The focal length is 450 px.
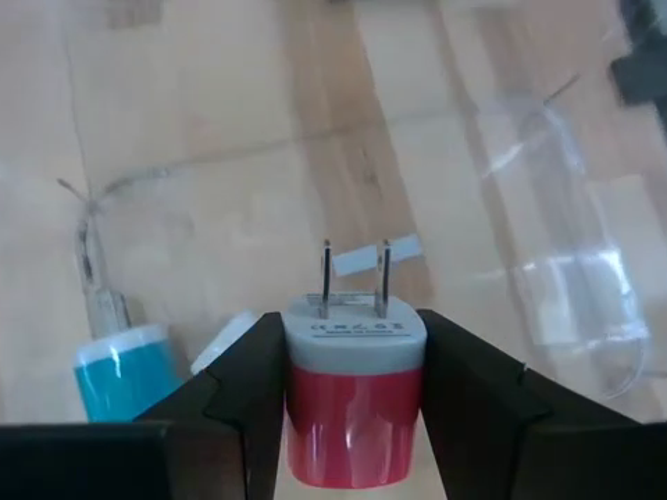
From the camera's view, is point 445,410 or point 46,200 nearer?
point 445,410

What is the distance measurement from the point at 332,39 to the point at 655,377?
0.214 metres

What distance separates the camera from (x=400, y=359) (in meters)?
0.088

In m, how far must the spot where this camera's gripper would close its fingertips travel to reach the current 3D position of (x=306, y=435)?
0.028

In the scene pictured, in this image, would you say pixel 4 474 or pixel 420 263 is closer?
pixel 4 474

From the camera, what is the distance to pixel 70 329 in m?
0.171

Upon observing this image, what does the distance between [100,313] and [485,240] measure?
167 millimetres

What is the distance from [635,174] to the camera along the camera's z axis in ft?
0.744

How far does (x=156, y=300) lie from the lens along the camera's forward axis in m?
0.178

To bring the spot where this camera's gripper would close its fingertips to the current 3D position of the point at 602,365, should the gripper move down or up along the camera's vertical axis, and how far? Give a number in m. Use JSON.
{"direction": "down", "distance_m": 0.032}

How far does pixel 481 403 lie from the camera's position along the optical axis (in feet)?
0.233

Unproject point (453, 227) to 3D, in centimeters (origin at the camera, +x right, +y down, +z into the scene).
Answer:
(5.4, -1.0, 20.6)

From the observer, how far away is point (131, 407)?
0.137m

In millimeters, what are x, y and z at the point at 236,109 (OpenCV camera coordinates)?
(-44, -63, 200)

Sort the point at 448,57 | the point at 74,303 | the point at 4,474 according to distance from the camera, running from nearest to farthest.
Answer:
1. the point at 4,474
2. the point at 74,303
3. the point at 448,57

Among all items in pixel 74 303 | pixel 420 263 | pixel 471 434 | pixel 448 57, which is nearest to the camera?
pixel 471 434

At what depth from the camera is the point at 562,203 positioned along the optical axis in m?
0.217

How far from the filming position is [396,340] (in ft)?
0.291

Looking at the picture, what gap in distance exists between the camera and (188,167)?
19.1 centimetres

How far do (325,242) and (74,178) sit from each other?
109mm

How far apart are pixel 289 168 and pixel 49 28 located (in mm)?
125

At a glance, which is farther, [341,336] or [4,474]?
[341,336]

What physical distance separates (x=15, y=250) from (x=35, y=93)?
69 mm

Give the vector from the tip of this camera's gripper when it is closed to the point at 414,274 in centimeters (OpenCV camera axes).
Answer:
(3.0, -0.9, 8.8)

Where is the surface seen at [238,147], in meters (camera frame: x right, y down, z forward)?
(-0.042, -0.045, 0.197)

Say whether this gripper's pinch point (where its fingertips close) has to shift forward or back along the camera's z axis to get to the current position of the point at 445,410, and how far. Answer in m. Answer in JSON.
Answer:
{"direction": "back", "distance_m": 0.026}

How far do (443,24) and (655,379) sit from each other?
0.637 ft
